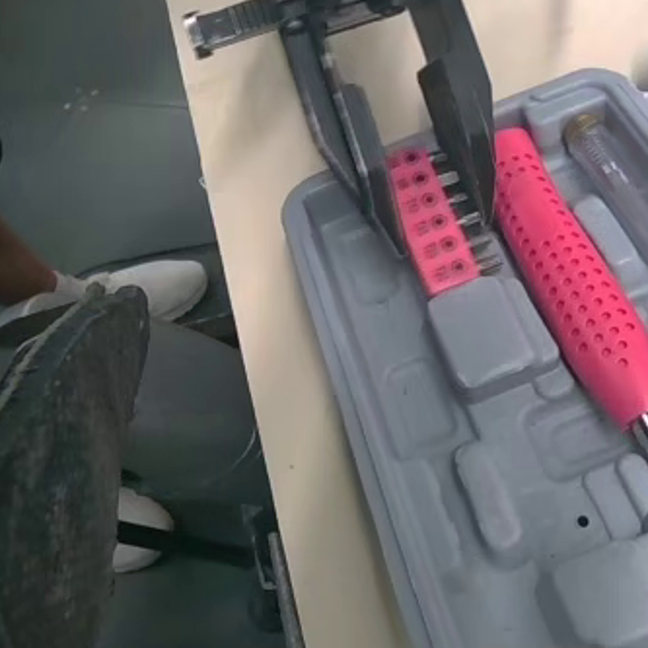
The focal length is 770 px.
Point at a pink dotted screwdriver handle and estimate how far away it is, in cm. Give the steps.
Pixel: (592, 318)
Endpoints: (534, 297), (602, 260)
Size in pixels = sqrt((602 - 534)^2 + (297 - 260)^2) = 77 px
True size ≈ 2.2 cm
Distance = focal length * true size / size in pixels = 770 * 2.2 / 77 = 22.0 cm
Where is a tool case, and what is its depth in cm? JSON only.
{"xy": [553, 580], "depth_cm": 18.0}
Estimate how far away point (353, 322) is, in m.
0.232
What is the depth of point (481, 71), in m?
0.223
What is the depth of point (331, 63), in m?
0.220
